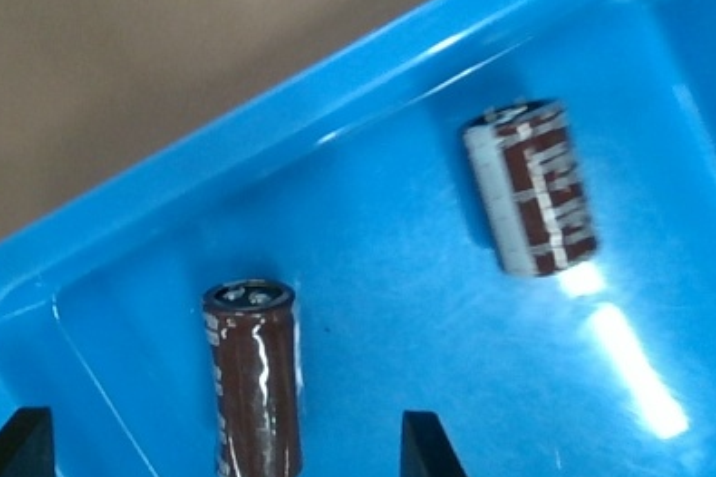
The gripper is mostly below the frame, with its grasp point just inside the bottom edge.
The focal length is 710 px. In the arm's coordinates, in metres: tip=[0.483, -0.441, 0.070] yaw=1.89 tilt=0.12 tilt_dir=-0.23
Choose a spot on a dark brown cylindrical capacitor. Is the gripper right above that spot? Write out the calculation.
Dark brown cylindrical capacitor: pixel (251, 321)
Going straight down, the gripper lands at: (246, 368)
Gap right in the image ~ 0.002 m
Gap up in the image ~ 0.015 m
Image right, in the arm's axes = (cos(yaw), sin(yaw)) = (cos(1.89), sin(1.89)) = (-0.314, 0.949)
Image up, in the arm's axes = (-sin(yaw), cos(yaw)) = (-0.949, -0.314)
Move = gap right * image right + gap up * image up = 0.002 * (-0.314, 0.949) + 0.015 * (-0.949, -0.314) = (-0.015, -0.003) m
Target = tip + move = (0.483, -0.441) + (-0.015, -0.003) = (0.468, -0.444) m
Distance to move = sqrt((-0.015)**2 + (-0.003)**2) = 0.015 m
Lined up (within 0.02 m)? 0.015 < 0.02, so yes
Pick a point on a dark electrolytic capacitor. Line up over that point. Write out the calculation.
Dark electrolytic capacitor: pixel (521, 149)
Going straight down, the gripper lands at: (246, 368)
Gap right in the image ~ 0.078 m
Gap up in the image ~ 0.066 m
Image right, in the arm's axes = (cos(yaw), sin(yaw)) = (cos(1.89), sin(1.89)) = (-0.314, 0.949)
Image up, in the arm's axes = (-sin(yaw), cos(yaw)) = (-0.949, -0.314)
Move = gap right * image right + gap up * image up = 0.078 * (-0.314, 0.949) + 0.066 * (-0.949, -0.314) = (-0.087, 0.053) m
Target = tip + move = (0.483, -0.441) + (-0.087, 0.053) = (0.396, -0.388) m
Distance to move = sqrt((-0.087)**2 + 0.053**2) = 0.102 m
Lined up before moving (within 0.02 m)? 0.102 >= 0.02, so no
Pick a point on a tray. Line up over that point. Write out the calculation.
Tray: pixel (657, 385)
Going straight down, the gripper lands at: (246, 368)
Gap right in the image ~ 0.134 m
Gap up in the image ~ -0.018 m
Image right, in the arm's axes = (cos(yaw), sin(yaw)) = (cos(1.89), sin(1.89)) = (-0.314, 0.949)
Image up, in the arm's axes = (-sin(yaw), cos(yaw)) = (-0.949, -0.314)
Move = gap right * image right + gap up * image up = 0.134 * (-0.314, 0.949) + (-0.018) * (-0.949, -0.314) = (-0.025, 0.133) m
Target = tip + move = (0.483, -0.441) + (-0.025, 0.133) = (0.458, -0.308) m
Distance to move = sqrt((-0.025)**2 + 0.133**2) = 0.135 m
Lined up before moving (within 0.02 m)? 0.135 >= 0.02, so no
